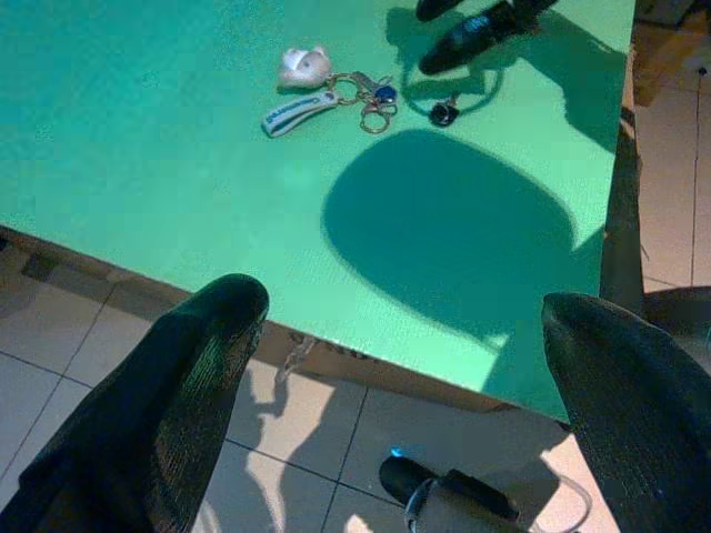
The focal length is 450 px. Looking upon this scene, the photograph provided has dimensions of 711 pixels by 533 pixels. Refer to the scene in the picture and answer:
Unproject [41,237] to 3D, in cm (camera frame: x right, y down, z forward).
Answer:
(-21.4, -2.1, 30.6)

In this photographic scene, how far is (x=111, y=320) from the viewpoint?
834 mm

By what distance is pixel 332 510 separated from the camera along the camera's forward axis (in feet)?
2.34

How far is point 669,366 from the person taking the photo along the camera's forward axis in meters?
0.07

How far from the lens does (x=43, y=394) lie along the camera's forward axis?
782 millimetres

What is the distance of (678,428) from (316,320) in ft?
0.80

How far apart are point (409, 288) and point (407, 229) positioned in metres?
0.04

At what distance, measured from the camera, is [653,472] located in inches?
2.58

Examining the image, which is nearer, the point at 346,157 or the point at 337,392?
the point at 346,157

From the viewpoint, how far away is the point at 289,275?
304mm

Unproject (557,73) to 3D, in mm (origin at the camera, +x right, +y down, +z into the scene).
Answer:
(167, -165, 383)

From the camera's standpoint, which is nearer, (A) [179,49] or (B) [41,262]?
(A) [179,49]

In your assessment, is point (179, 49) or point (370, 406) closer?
point (179, 49)

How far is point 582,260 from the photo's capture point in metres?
0.32

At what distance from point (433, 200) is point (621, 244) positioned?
0.17 metres

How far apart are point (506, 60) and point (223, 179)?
255 mm

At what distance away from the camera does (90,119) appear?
0.35m
